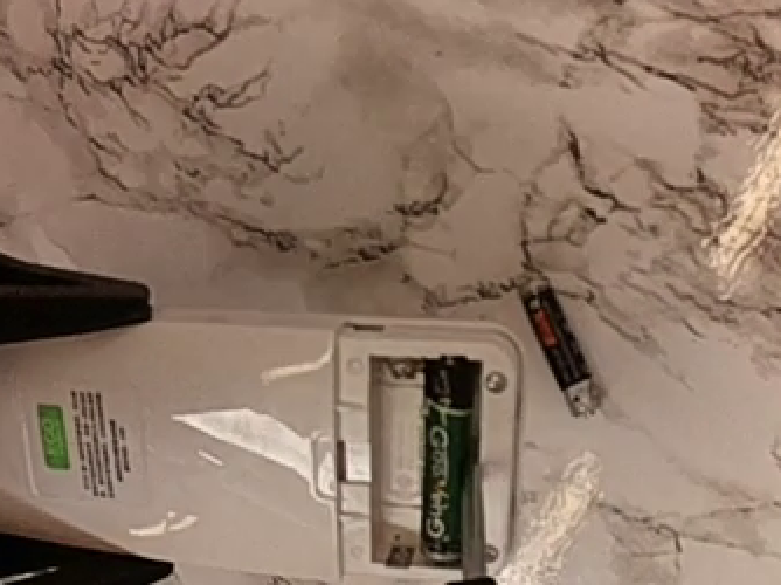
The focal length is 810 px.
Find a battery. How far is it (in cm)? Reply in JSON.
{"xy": [545, 314], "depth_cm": 23.2}
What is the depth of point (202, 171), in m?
0.272
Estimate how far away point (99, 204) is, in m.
0.286
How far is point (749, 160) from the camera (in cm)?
22.0
